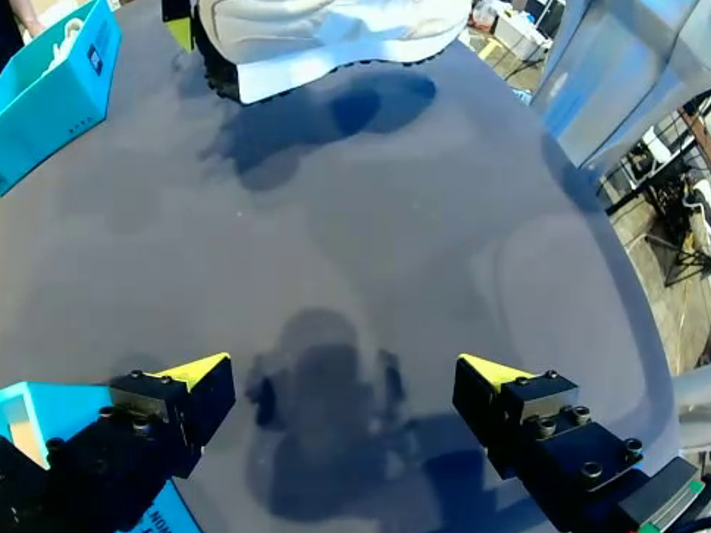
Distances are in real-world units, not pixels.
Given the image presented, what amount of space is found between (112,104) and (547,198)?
681mm

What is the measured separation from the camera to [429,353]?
0.277 m

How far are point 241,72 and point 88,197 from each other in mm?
296

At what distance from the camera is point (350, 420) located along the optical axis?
0.830ft

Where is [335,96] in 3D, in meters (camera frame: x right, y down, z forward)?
(-0.025, -0.225, 0.368)

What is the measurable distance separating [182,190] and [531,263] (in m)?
0.406

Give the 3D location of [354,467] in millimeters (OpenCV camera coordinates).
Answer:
(1, 183, 239)

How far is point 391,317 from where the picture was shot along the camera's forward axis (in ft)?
0.936

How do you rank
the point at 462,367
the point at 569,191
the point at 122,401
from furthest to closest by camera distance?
1. the point at 569,191
2. the point at 462,367
3. the point at 122,401

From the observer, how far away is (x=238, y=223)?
301mm

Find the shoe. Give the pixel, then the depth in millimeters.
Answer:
(335,6), 161 millimeters

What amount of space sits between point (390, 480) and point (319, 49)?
1.226 feet

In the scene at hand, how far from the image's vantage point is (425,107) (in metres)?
0.375

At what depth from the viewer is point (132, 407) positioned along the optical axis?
63 millimetres

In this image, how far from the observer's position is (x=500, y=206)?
33.4 cm

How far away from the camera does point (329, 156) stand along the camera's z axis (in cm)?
33.5

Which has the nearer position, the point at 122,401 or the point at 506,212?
the point at 122,401

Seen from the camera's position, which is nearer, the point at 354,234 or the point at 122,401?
the point at 122,401
